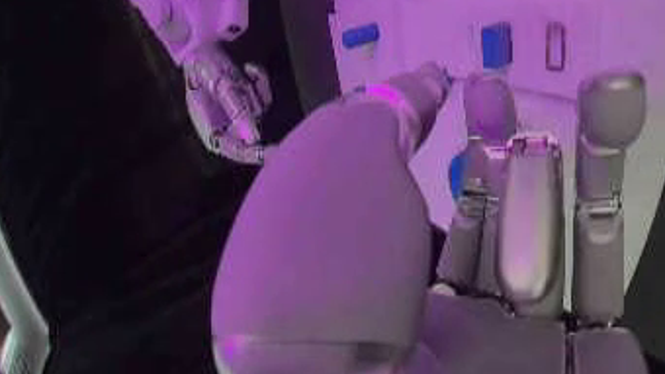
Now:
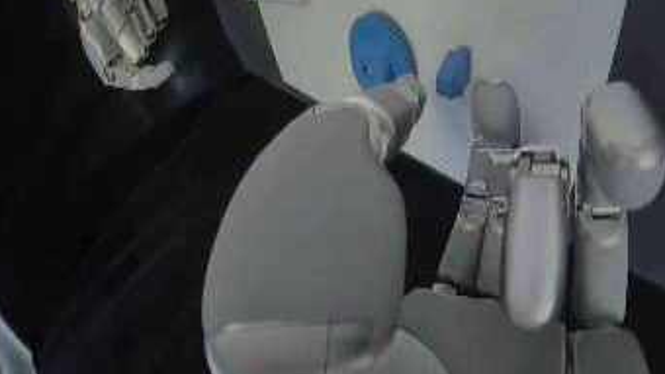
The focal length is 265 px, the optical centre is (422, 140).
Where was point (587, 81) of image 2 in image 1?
[637, 225]
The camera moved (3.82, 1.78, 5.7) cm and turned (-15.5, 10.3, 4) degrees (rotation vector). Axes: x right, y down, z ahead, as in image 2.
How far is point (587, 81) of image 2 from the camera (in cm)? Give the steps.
In image 1: (637, 225)
Lens distortion: too large to triangulate
Estimated depth ≈ 11.3 cm
